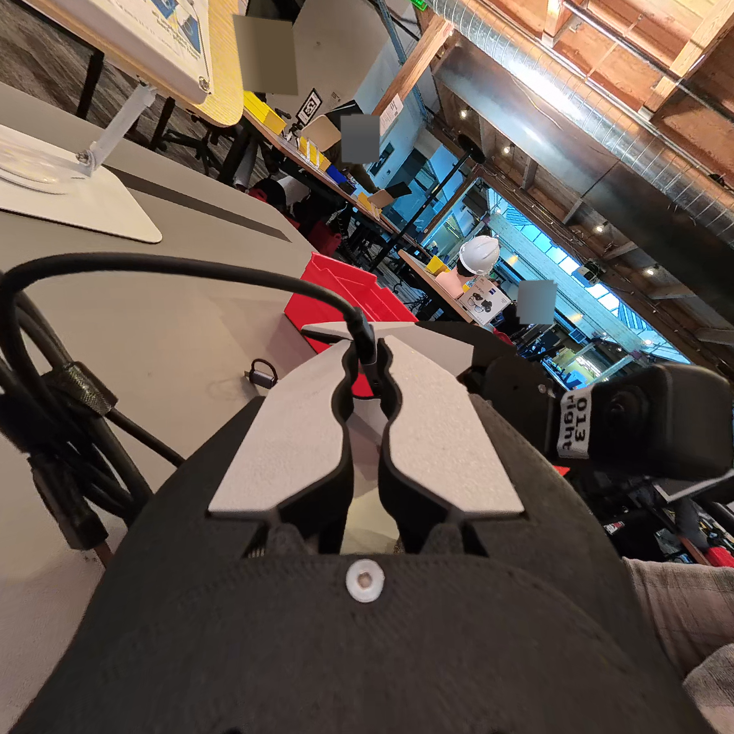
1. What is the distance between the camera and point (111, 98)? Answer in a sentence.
Seen from the camera, point (111, 98) lies at a depth of 105.1 inches.
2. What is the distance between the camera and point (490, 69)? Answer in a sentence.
Seen from the camera, point (490, 69) lies at a depth of 145.0 inches.
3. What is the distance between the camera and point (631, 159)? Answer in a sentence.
Seen from the camera, point (631, 159) lies at a depth of 114.9 inches.
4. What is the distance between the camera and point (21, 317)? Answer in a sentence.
Seen from the camera, point (21, 317) lies at a depth of 3.6 inches.
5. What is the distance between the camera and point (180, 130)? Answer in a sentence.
Seen from the camera, point (180, 130) lies at a depth of 135.2 inches.
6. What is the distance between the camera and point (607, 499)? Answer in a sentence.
Seen from the camera, point (607, 499) lies at a depth of 78.5 inches.
